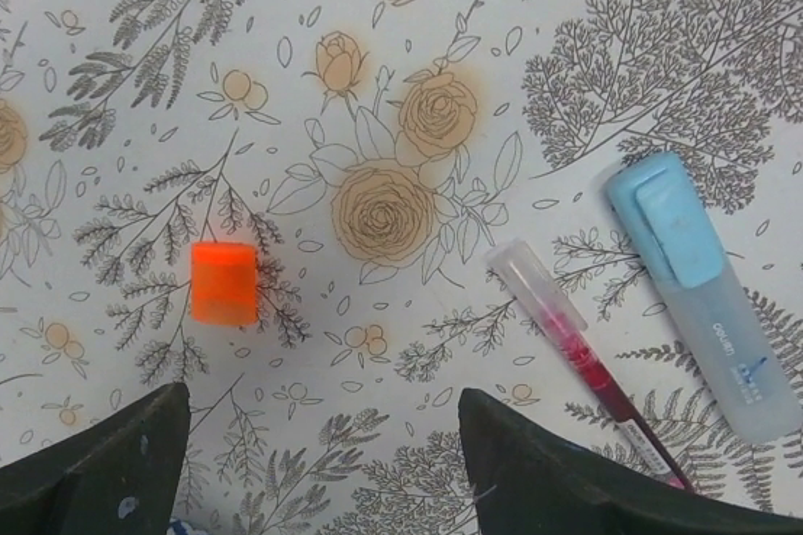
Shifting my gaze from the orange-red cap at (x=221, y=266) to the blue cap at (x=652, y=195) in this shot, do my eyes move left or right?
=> right
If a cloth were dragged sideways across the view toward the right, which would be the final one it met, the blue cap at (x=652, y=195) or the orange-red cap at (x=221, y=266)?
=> the blue cap
